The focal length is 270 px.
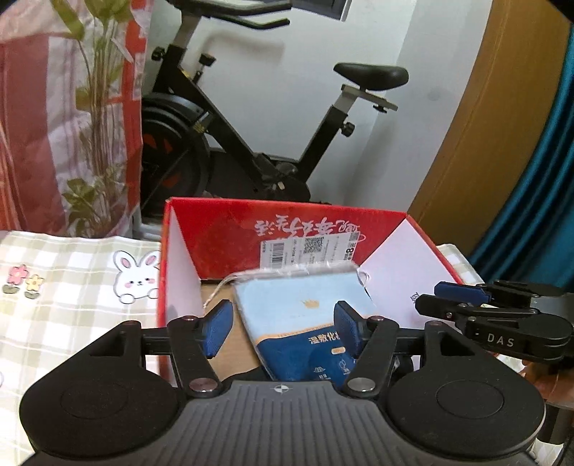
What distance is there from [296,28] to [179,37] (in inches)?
18.99

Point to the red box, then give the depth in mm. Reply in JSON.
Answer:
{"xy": [215, 222], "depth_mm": 268}

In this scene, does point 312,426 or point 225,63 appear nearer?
point 312,426

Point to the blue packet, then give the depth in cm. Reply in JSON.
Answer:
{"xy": [305, 323], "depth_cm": 29.3}

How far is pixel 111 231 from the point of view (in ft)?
2.239

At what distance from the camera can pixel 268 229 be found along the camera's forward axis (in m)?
0.293

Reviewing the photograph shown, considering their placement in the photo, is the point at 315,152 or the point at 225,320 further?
the point at 315,152

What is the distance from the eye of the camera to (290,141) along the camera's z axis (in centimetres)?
114.7

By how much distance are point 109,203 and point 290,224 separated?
61.8 centimetres

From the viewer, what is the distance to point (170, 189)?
3.167ft

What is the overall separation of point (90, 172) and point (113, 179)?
11.5cm

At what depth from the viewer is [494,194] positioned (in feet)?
1.996

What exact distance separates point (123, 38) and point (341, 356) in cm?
78.7

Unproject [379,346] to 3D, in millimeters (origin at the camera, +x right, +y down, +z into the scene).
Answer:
(32, 34, 79)

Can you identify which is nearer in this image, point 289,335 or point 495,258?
point 289,335

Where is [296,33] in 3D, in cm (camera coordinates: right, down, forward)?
(5.6, -83.8, 84.3)

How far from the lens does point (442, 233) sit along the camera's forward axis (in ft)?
2.332

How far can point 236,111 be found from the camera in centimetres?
104.2

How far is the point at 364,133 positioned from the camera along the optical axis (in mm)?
1126
